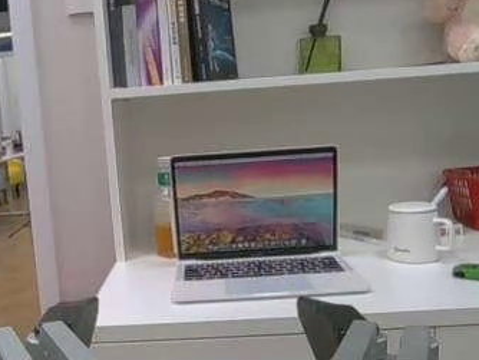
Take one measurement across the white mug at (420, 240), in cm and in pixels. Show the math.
True size: about 10.2 cm
Edge pixels: (420, 202), (420, 263)
Size in the image = 263 - 202 = 61 px
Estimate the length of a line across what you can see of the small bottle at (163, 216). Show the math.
True size: about 18.7 cm
Edge pixels: (160, 158), (166, 257)
Size in the image = sqrt((166 - 160)^2 + (257 - 158)^2) = 99 px
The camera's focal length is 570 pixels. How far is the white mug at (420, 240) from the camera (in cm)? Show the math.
Depth = focal length * true size / size in the image = 570 * 10.2 / 61 = 95.3 cm
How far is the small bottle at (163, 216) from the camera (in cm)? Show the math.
Depth = focal length * true size / size in the image = 570 * 18.7 / 99 = 107.7 cm
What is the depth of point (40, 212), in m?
1.20
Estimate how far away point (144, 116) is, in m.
1.26
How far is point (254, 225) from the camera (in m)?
0.99
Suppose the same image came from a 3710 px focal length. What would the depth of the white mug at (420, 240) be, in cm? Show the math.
Depth = focal length * true size / size in the image = 3710 * 10.2 / 61 = 620.4 cm
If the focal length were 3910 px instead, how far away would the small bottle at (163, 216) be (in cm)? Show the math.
Depth = focal length * true size / size in the image = 3910 * 18.7 / 99 = 738.6 cm
